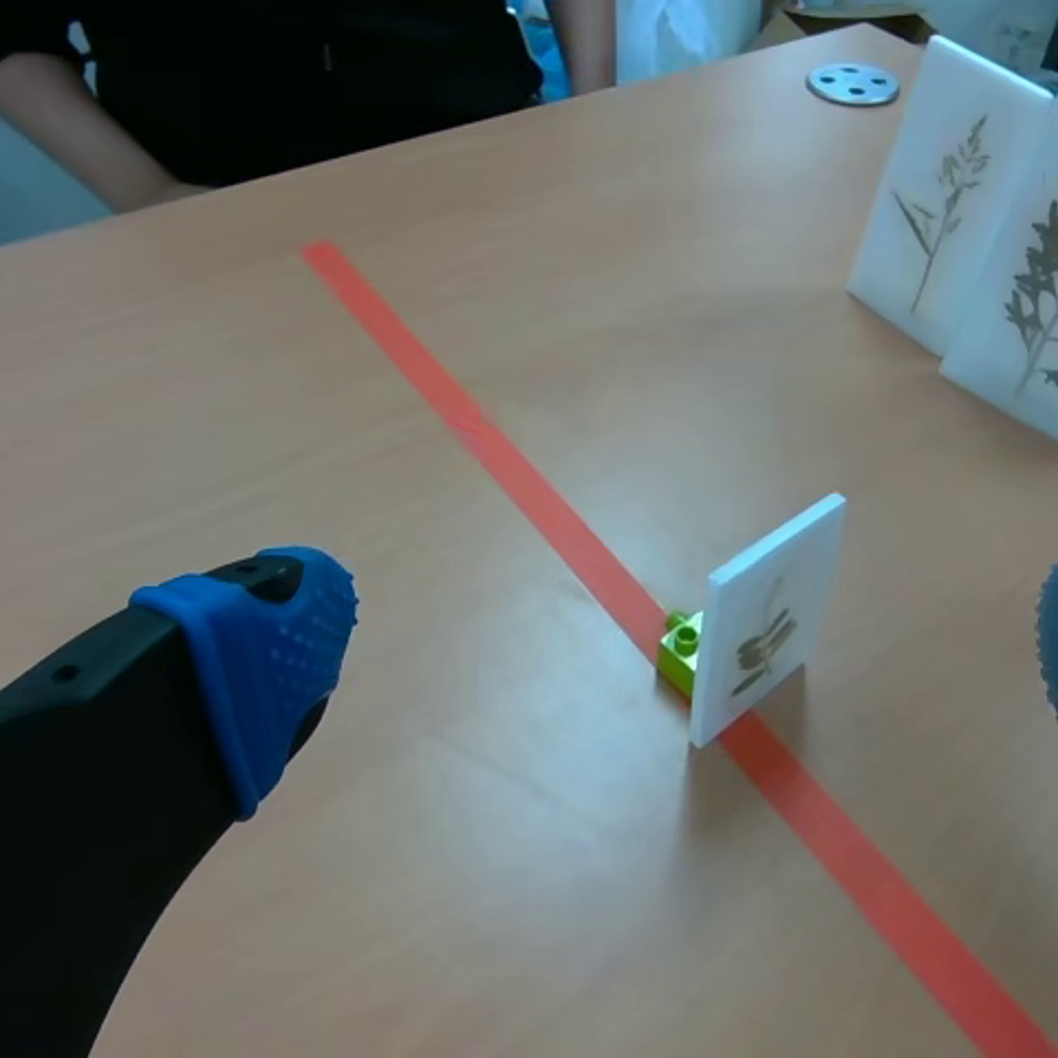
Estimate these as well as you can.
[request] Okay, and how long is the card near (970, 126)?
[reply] about 13.9 cm
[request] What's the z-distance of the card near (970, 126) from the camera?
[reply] about 41.0 cm
